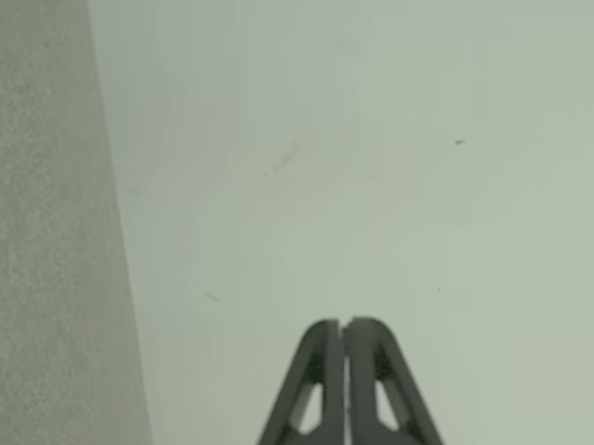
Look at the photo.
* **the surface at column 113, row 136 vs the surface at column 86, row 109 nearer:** The surface at column 86, row 109.
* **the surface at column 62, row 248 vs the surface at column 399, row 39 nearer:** The surface at column 62, row 248.
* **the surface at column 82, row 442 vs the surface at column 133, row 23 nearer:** The surface at column 82, row 442.
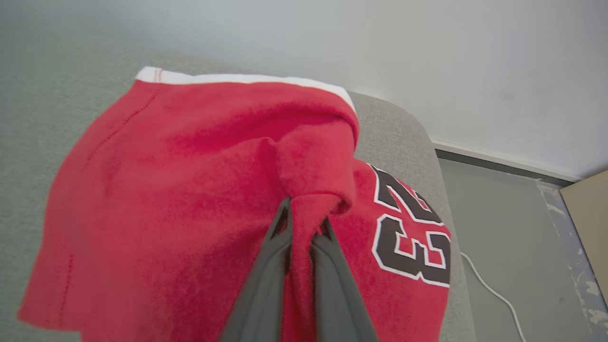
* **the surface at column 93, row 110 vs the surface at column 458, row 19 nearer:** The surface at column 93, row 110.
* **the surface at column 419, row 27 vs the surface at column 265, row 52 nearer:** The surface at column 419, row 27.
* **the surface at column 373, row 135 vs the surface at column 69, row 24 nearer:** The surface at column 373, row 135.
